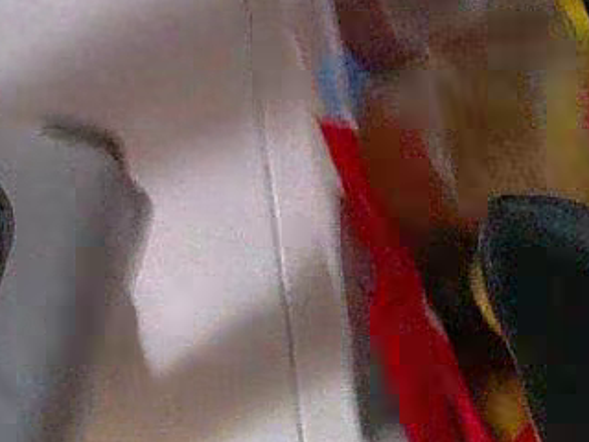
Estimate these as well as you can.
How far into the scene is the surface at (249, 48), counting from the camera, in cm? I'd estimate 55.0 cm.
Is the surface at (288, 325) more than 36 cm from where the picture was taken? Yes
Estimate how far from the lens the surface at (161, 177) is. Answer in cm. Looks like 55.2 cm.
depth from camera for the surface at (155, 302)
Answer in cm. About 56.9 cm.
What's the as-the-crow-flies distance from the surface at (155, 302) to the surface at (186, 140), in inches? About 5.0 in, straight-line.
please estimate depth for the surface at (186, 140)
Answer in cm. Close to 55.2 cm.
